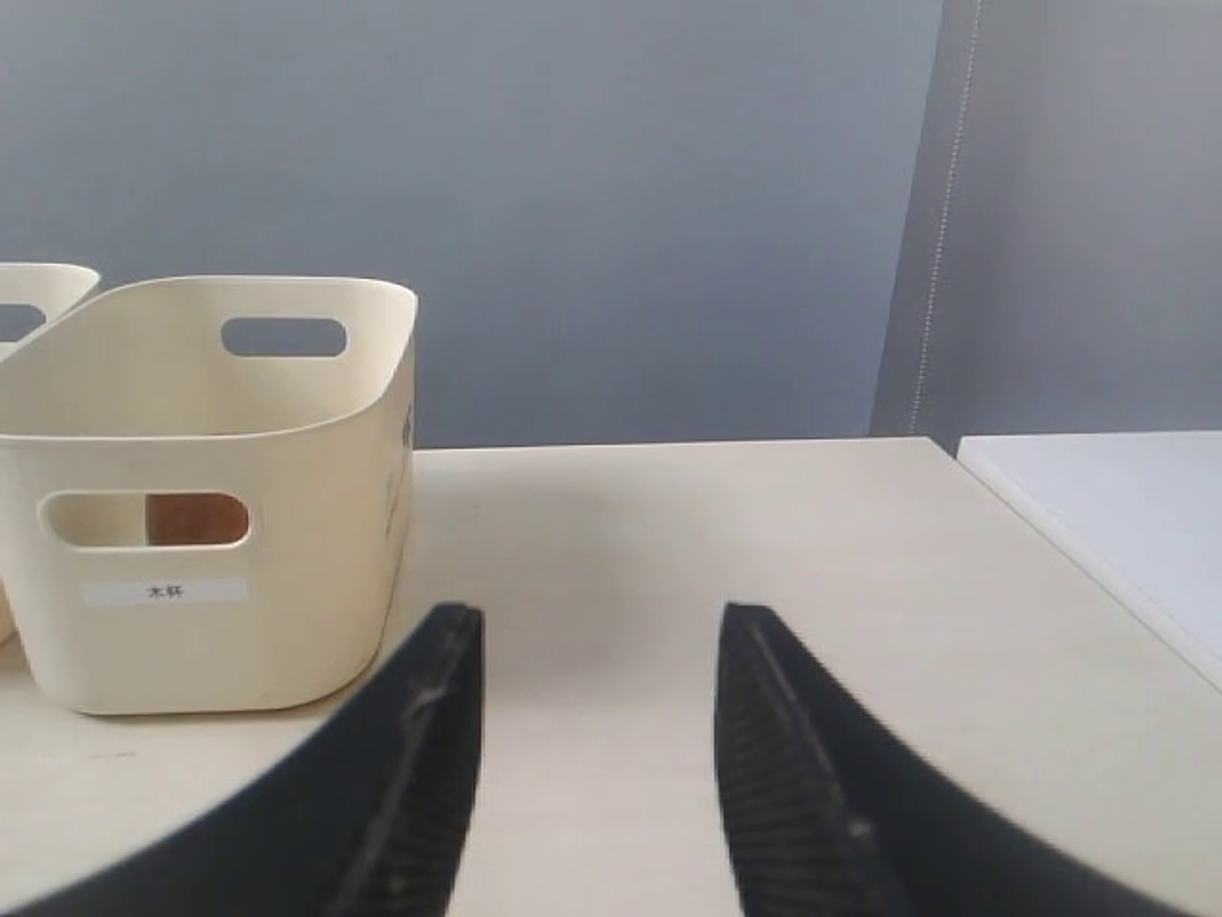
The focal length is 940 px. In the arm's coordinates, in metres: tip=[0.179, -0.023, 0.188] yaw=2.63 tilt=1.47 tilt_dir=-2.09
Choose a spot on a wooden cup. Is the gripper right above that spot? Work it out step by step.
Wooden cup: at (188, 520)
Where the gripper would land: below the image
Error right in the image ≈ -0.216 m
Error up in the image ≈ 0.336 m
Image right, in the arm's axes = (cos(yaw), sin(yaw)) = (cos(2.63), sin(2.63)) = (-0.872, 0.490)
Image up, in the arm's axes = (-sin(yaw), cos(yaw)) = (-0.490, -0.872)
Move = error right × image right + error up × image up = -0.216 × (-0.872, 0.490) + 0.336 × (-0.490, -0.872) = (0.024, -0.399) m
New position = tip + move = (0.179, -0.023) + (0.024, -0.399) = (0.203, -0.422) m
Distance to move = √(0.024² + (-0.399)²) = 0.400 m
Lined up (within 0.02 m)? 0.400 ≥ 0.02, so no
